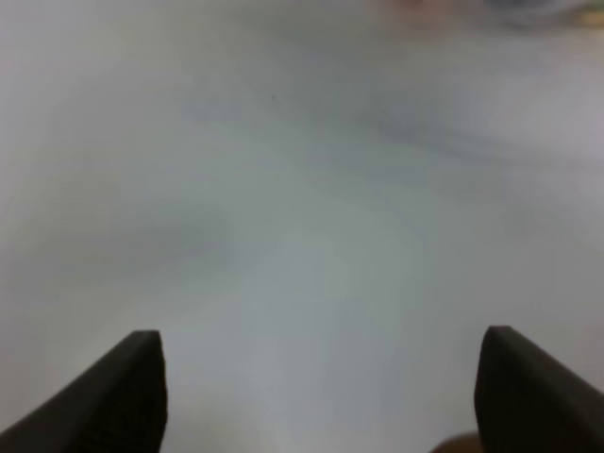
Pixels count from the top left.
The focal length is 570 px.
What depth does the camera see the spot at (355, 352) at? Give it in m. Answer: Roughly 0.374 meters.
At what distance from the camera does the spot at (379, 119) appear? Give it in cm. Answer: That's 48.0 centimeters.
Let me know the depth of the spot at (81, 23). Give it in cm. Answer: I'd say 54.0 centimeters.
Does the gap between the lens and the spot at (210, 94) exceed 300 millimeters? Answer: yes
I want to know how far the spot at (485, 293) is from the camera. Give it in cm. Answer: About 39.9 centimeters.
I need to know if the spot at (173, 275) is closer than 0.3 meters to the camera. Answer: no
